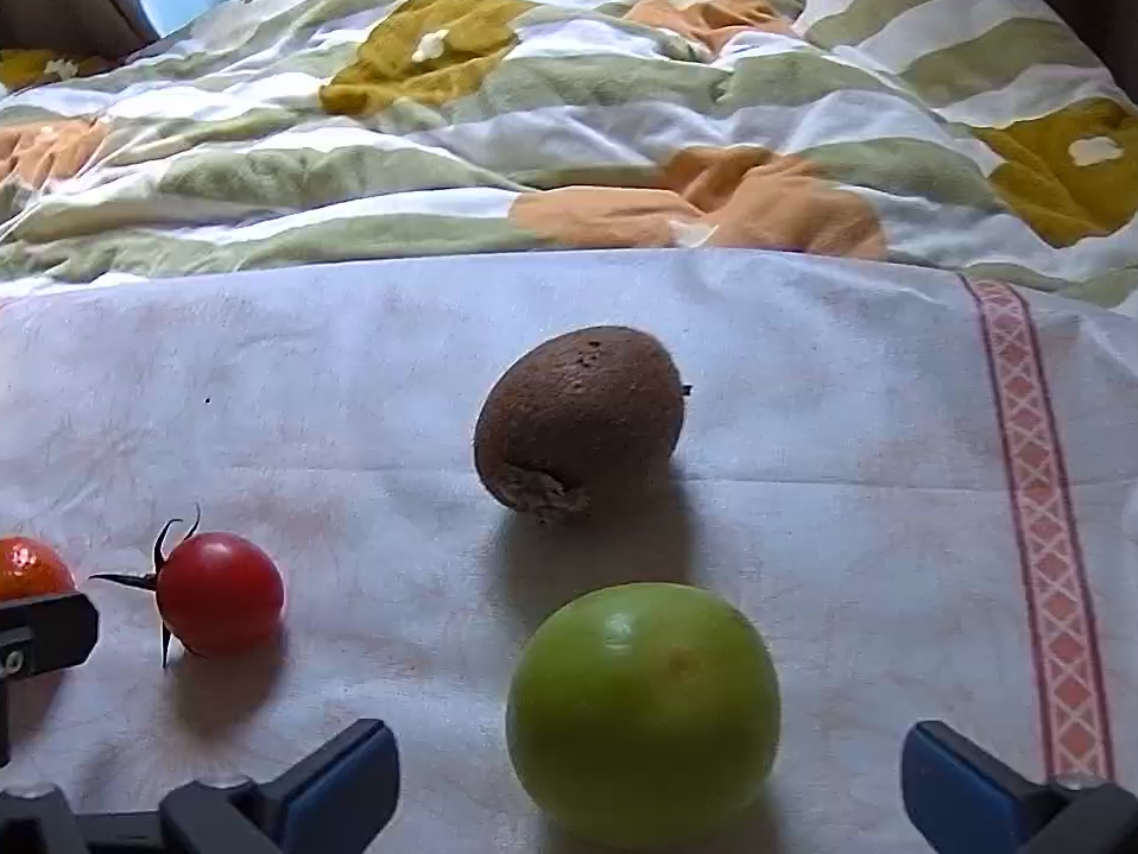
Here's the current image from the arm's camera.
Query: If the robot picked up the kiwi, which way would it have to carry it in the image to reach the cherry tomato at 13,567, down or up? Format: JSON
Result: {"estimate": "down"}
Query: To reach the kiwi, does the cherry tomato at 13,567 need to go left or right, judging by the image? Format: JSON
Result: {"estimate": "right"}
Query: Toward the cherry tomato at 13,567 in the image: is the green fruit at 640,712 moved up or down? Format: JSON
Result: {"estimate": "up"}
